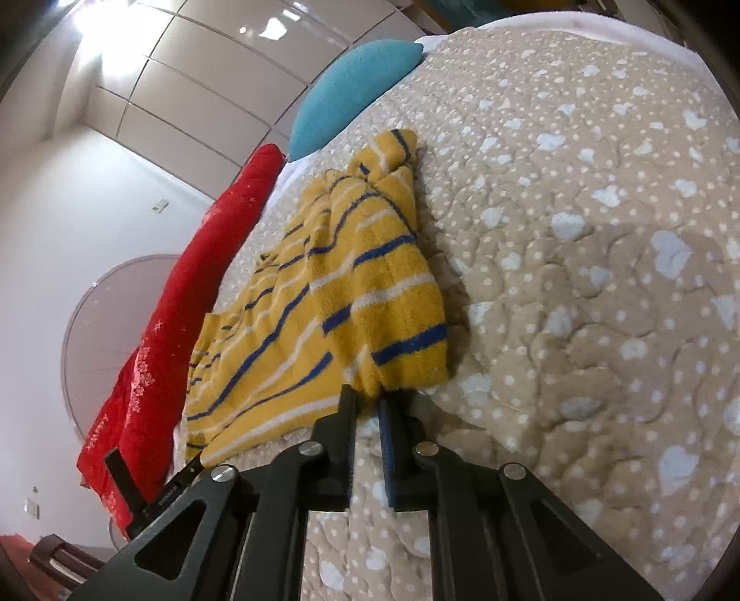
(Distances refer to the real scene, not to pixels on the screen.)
How far do you reckon the spot at pixel (364, 377) is from the spot at pixel (221, 342)? Answer: 188 mm
Work out how far the spot at pixel (440, 436) is from the spot at pixel (453, 338). Answer: 41 mm
From where this photo was taken, how far away is the spot at pixel (364, 377)? Answer: 116 mm
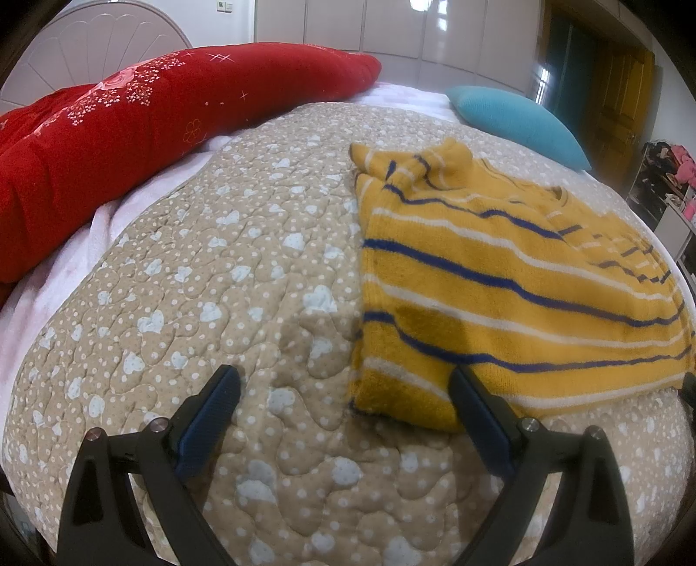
How far do you reckon the spot at pixel (266, 170) is from the spot at pixel (181, 102)? Answer: 160 mm
Work out how far the spot at pixel (314, 416) is from the spot at pixel (137, 237). Answer: 186 mm
From where this photo was taken, how far away is the spot at pixel (266, 170)? Answer: 231 mm
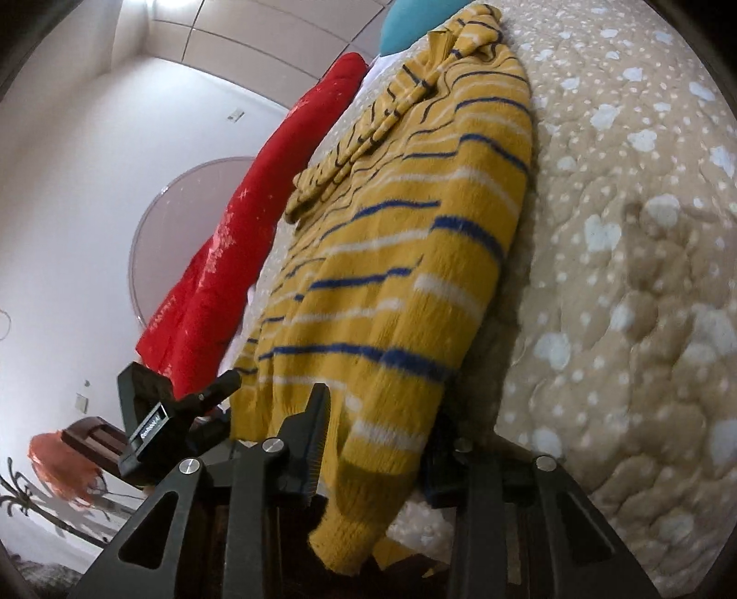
How far do you reckon the spot at pixel (358, 227) is from the spot at pixel (564, 164)? Answer: 123 mm
Work out how far the spot at pixel (214, 262) is from the spot at pixel (432, 89). Answer: 626 mm
From where this photo was taken, how far away is the spot at pixel (490, 155)? Answer: 88 mm
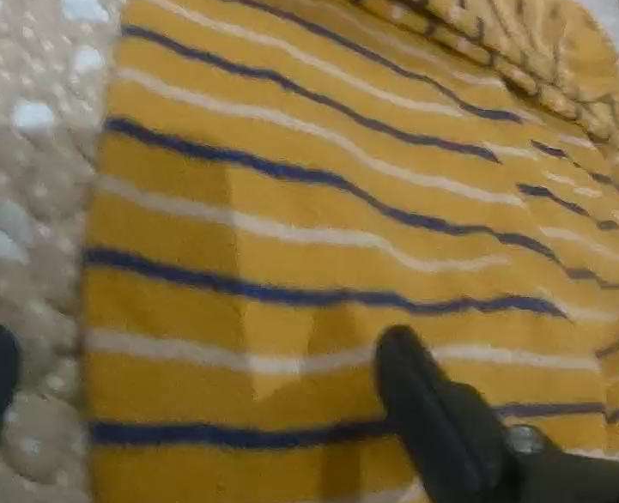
How far do you reckon the spot at pixel (92, 216) is from the spot at pixel (451, 415)? Answer: 96 mm
Work out how far the spot at pixel (524, 311) is from the spot at pixel (393, 86). Answer: 110 mm
From where this photo was taken, how far away is the spot at pixel (605, 156)? Answer: 327 mm
